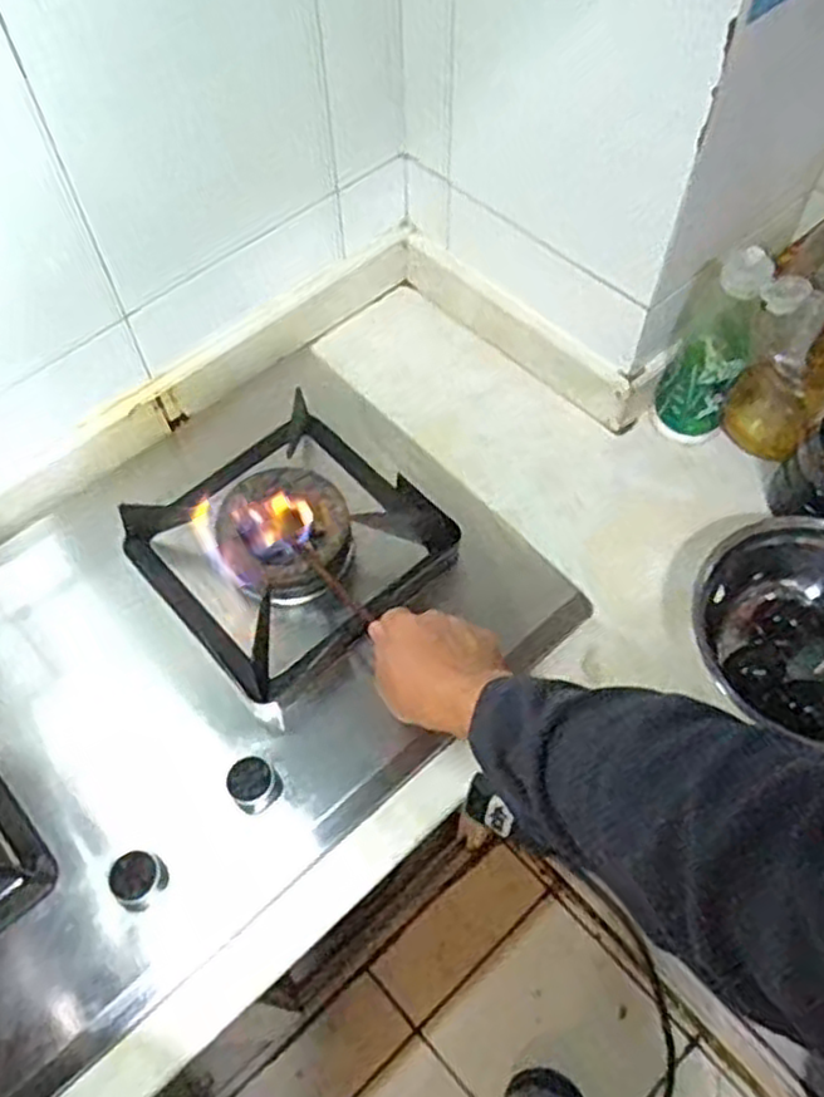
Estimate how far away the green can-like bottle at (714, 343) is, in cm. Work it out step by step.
Edge pixels: (757, 245), (674, 439)
Real span ≈ 19.8 cm
Apparent span = √((757 - 674)² + (439 - 245)²) = 211 px
Focal length ≈ 870 px
Depth = focal length · real span / apparent span = 870 · 19.8 / 211 = 81.6 cm
